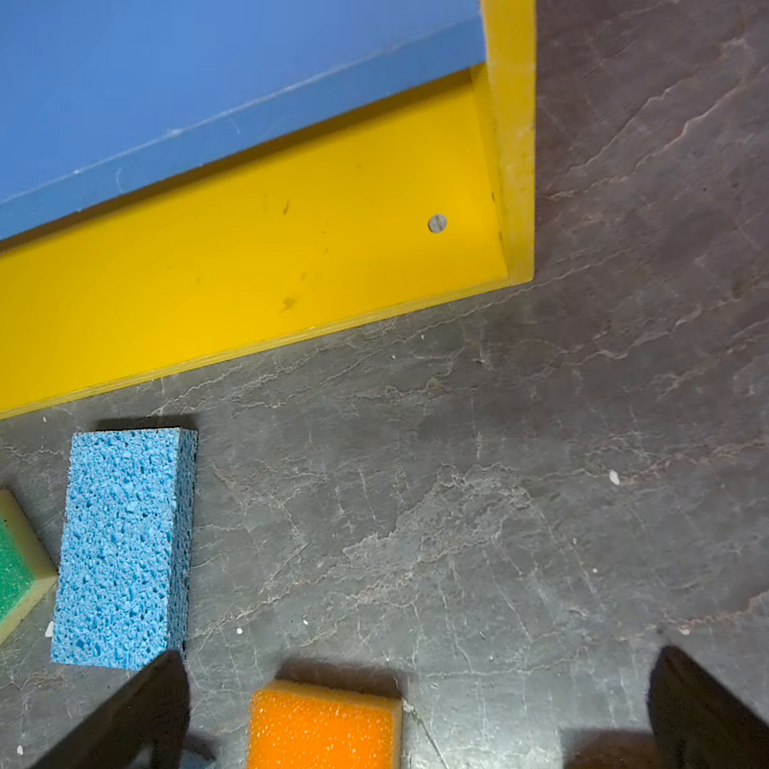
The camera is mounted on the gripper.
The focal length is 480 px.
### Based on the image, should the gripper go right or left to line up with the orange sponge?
left

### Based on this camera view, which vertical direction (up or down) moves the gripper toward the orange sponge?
down

